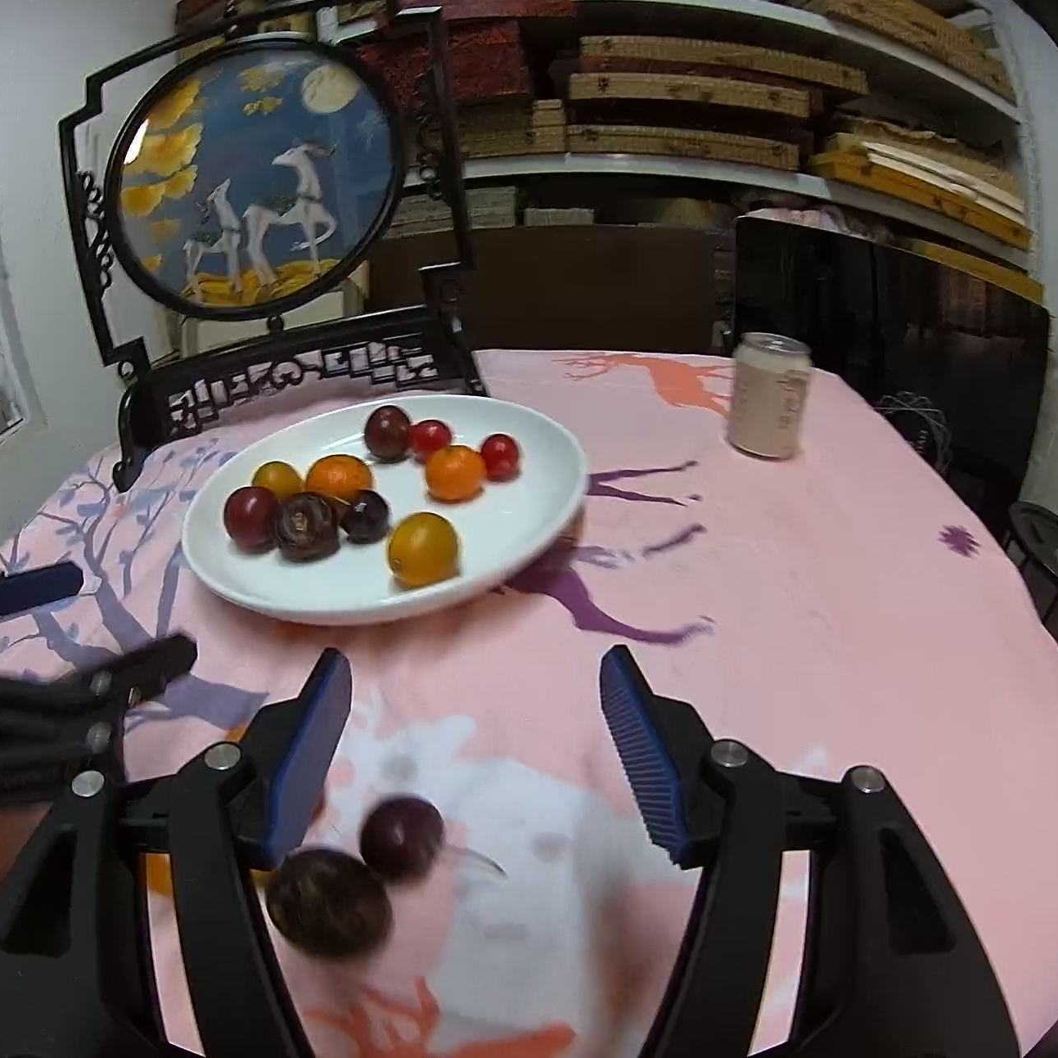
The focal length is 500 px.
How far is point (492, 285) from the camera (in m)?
1.075
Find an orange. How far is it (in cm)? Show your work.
Position in the image: (456, 472)
Edges: (425, 479), (485, 467)
Size in pixels = √((485 − 425)² + (479 − 467)²) = 61 px
Physical size ≈ 3.8 cm
Depth = focal length × physical size ÷ size in pixels = 500 × 3.8 ÷ 61 = 31.1 cm
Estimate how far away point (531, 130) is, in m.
0.845
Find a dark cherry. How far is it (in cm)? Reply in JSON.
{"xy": [402, 838], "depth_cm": 13.6}
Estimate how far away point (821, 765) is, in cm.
15.0
